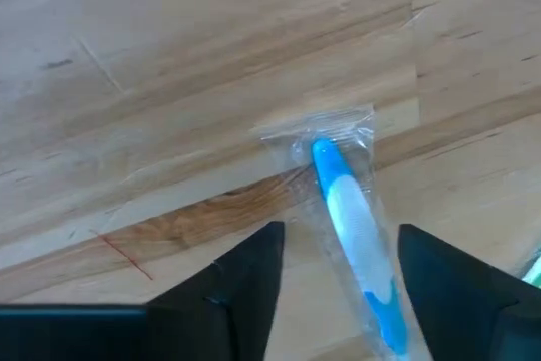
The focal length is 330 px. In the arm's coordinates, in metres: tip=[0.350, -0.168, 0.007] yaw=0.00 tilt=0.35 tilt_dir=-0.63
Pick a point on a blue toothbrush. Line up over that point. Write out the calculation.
Blue toothbrush: at (349, 226)
Spot straight below the gripper: (338, 240)
Gap right in the image ≈ 0.000 m
Gap up in the image ≈ 0.012 m
Image right, in the arm's axes = (cos(yaw), sin(yaw)) = (cos(0.00), sin(0.00)) = (1.000, 0.000)
Image up, in the arm's axes = (-sin(yaw), cos(yaw)) = (0.000, 1.000)
Move = gap right × image right + gap up × image up = 0.000 × (1.000, 0.000) + 0.012 × (0.000, 1.000) = (0.000, 0.012) m
New position = tip + move = (0.350, -0.168) + (0.000, 0.012) = (0.350, -0.156) m
Distance to move = √(0.000² + 0.012²) = 0.012 m
Lined up to begin with (within 0.02 m)? 0.012 < 0.02, so yes
